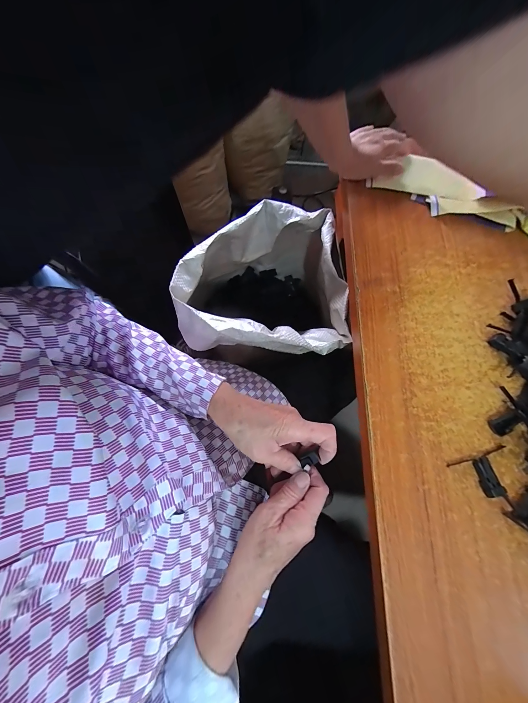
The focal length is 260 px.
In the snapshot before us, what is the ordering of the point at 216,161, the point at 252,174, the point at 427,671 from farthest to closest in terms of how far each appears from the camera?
the point at 252,174 > the point at 216,161 > the point at 427,671

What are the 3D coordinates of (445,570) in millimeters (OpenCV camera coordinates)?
(215, 260, 303)

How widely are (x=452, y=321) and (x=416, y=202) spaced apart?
0.218m

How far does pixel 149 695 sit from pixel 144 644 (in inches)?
3.70

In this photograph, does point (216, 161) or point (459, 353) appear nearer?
point (459, 353)

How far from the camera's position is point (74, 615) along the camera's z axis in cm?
16.0

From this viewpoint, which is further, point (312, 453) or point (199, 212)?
point (199, 212)

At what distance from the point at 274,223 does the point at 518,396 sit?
493 millimetres

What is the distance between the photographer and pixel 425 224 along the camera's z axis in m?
0.429

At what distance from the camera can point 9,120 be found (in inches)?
5.39

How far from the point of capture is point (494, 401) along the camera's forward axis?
1.175ft

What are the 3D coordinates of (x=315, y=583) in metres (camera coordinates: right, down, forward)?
(0.095, 0.434, 0.477)

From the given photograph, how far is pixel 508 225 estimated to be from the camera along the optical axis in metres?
0.422

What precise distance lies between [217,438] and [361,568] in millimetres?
412

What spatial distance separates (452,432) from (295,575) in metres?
0.411

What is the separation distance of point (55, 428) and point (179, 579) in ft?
0.567

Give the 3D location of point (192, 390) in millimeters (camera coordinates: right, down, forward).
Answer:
(-79, 42, 280)

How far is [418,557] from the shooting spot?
0.308 metres

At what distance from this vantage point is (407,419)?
34.7 centimetres

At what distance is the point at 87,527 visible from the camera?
0.165m

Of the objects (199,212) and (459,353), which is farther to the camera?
(199,212)

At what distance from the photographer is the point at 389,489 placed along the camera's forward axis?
12.84 inches

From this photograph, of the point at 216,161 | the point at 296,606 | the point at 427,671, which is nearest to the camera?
the point at 427,671
